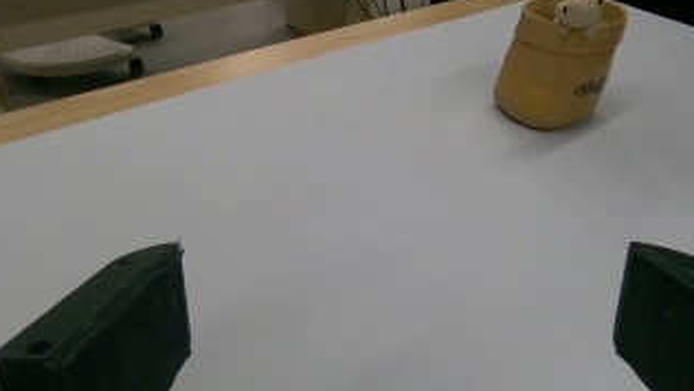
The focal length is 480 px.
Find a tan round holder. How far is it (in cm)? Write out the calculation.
Position in the image: (556, 62)
Opposite edges: (512, 43), (608, 77)
Size in the image = sqrt((608 - 512)**2 + (77 - 43)**2) = 102 px
True size ~ 7.4 cm
Depth = focal length * true size / size in the image = 480 * 7.4 / 102 = 34.8 cm
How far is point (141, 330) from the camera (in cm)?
7.6
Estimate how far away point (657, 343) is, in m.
0.082
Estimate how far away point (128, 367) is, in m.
0.072
